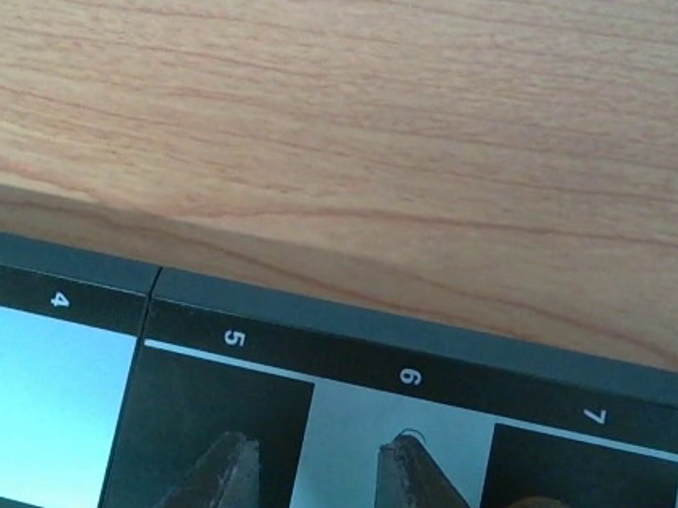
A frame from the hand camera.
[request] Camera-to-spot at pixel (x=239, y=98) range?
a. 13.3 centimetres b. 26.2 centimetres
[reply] a. 13.3 centimetres
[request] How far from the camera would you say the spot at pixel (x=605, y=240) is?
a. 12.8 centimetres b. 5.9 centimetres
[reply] a. 12.8 centimetres
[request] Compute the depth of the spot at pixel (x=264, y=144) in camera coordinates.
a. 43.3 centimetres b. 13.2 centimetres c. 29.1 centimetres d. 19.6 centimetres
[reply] b. 13.2 centimetres
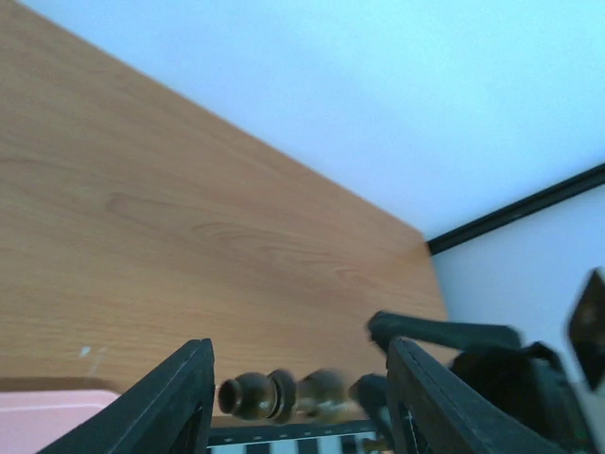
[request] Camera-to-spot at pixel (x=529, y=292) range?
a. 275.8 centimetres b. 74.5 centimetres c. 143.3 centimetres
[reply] b. 74.5 centimetres
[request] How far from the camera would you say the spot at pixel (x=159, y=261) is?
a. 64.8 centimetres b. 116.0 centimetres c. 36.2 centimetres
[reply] c. 36.2 centimetres
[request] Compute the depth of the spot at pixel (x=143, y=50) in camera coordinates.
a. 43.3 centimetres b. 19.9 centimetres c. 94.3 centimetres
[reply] a. 43.3 centimetres
